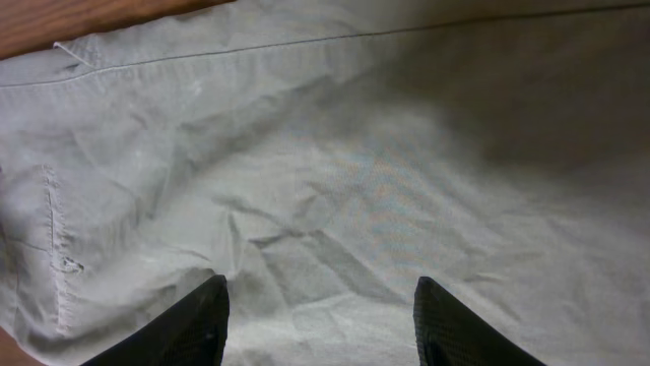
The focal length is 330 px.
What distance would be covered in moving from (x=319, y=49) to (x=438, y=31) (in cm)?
4.9

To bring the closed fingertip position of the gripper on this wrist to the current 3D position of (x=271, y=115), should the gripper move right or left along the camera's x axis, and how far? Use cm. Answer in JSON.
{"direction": "left", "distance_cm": 2.4}

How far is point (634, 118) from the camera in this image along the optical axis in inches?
4.19

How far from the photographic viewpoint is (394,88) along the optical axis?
0.441 feet

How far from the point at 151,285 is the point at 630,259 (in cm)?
26.0

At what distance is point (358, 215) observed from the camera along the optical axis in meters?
0.154

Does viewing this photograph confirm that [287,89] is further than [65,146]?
No

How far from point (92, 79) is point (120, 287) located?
0.150m

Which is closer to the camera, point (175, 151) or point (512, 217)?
point (512, 217)

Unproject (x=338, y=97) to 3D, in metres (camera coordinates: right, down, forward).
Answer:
(0.007, -0.037, 0.145)

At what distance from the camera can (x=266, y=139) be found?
0.539ft

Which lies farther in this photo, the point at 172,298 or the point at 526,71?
the point at 172,298

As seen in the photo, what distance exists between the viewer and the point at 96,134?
0.711 ft

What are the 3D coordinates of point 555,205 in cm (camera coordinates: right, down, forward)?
(8.6, 0.9, 12.1)

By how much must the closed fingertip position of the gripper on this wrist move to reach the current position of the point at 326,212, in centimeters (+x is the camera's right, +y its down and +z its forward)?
(0.2, -2.0, 6.6)

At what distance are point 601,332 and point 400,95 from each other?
0.119m

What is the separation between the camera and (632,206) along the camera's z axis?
11.2 centimetres

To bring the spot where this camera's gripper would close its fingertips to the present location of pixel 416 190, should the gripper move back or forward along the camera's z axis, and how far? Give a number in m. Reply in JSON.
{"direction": "forward", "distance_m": 0.046}

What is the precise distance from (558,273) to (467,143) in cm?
6.1

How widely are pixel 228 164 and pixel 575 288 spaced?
16.5 cm

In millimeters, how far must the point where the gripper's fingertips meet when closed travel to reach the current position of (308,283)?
82

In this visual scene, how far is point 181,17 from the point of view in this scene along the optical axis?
0.552 feet

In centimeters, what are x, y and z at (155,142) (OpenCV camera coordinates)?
(-9.9, -2.3, 19.6)

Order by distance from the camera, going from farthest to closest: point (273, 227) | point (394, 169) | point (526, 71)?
point (273, 227), point (394, 169), point (526, 71)

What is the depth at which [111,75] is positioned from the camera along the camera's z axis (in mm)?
198

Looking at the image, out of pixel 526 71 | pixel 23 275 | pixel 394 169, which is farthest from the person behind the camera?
pixel 23 275

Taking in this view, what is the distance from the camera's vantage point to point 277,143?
6.40 inches
